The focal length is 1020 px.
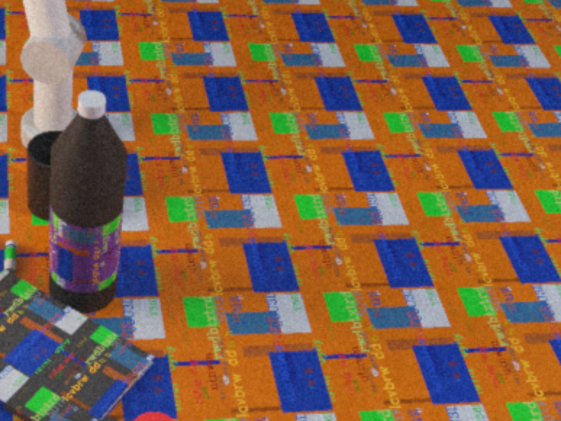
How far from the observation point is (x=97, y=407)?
1.17 m

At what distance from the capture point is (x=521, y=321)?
140.4 centimetres

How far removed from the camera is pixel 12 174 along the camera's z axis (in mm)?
1441

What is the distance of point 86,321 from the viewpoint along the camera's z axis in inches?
49.48

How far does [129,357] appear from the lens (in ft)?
4.03

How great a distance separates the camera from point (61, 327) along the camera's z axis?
1243 millimetres

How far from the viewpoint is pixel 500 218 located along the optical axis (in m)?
1.55

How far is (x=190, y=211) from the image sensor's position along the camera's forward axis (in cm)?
144.9

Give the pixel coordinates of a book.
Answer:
(38, 359)
